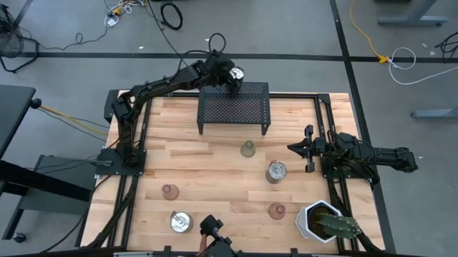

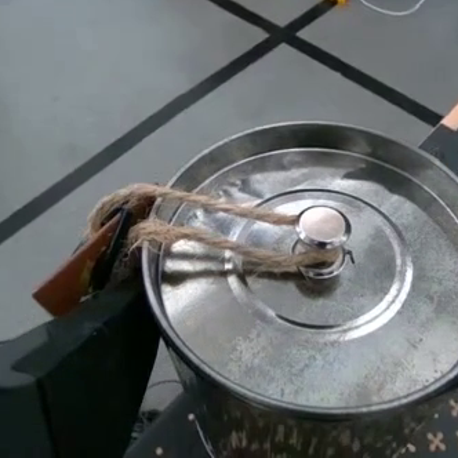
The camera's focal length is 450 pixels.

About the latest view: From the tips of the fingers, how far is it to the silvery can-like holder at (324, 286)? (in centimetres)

1.5 centimeters

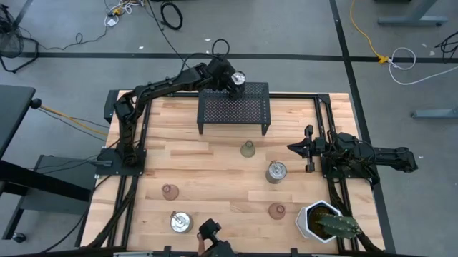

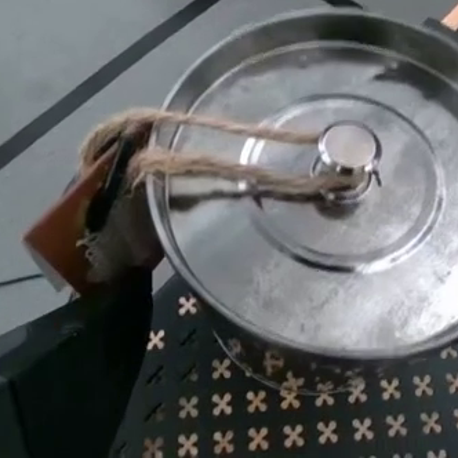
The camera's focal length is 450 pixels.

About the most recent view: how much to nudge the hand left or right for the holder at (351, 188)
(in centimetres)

right by 0.5 centimeters

